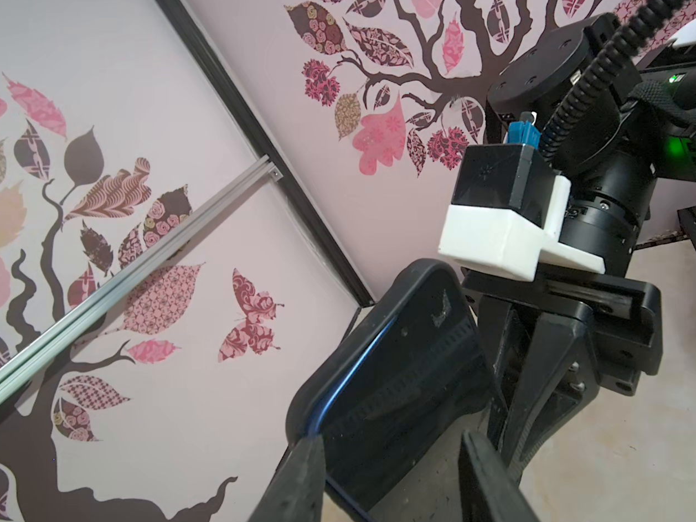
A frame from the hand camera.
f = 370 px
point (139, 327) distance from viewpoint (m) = 0.653
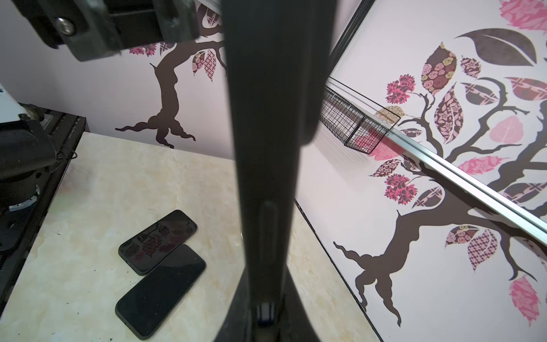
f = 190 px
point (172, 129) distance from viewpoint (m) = 0.711
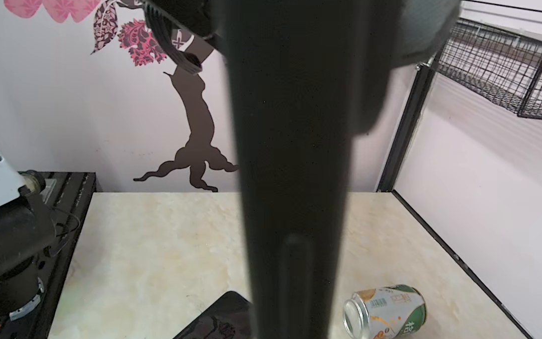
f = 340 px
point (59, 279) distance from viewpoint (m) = 0.494
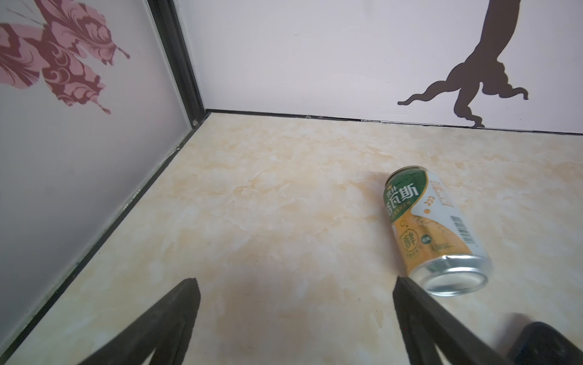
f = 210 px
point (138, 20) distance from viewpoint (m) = 0.333
